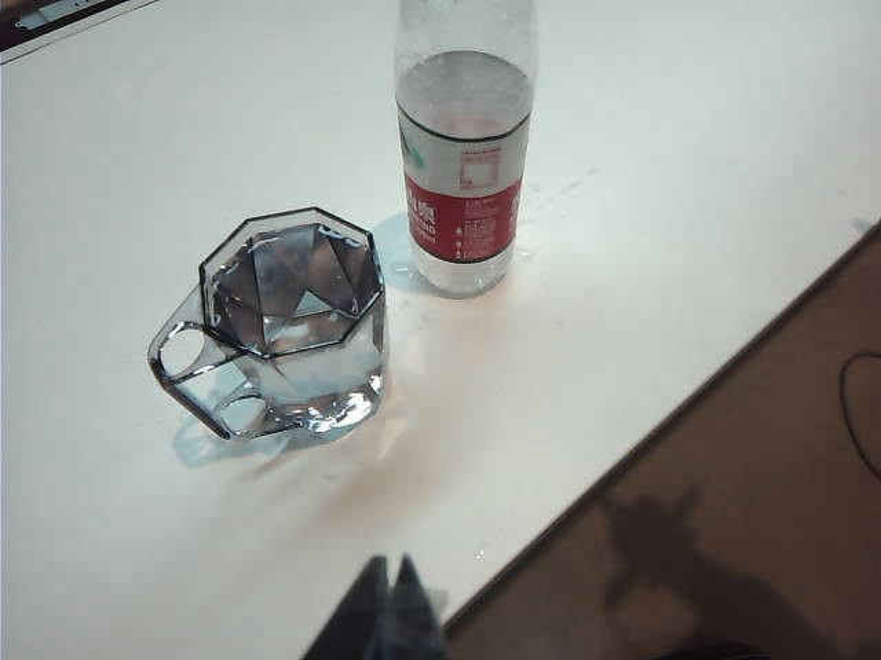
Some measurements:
### In the wrist cam, what up/down offset separates the end effector's pointing axis from the bottle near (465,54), in centimetres? Reply in plain English.
To line the gripper up with the bottle in its own frame, it must move 5.4 cm up.

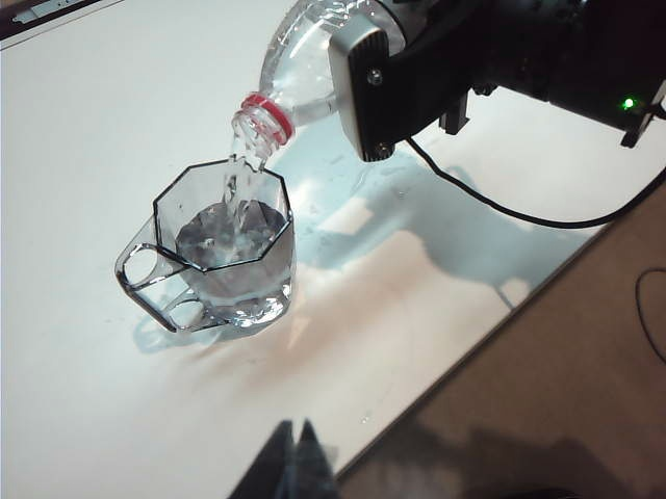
### In the wrist cam, what up/down offset separates the end effector's pointing axis from the bottle, in centimetres? Reply in plain English.
To line the gripper up with the bottle in its own frame, it must move 2.8 cm up.

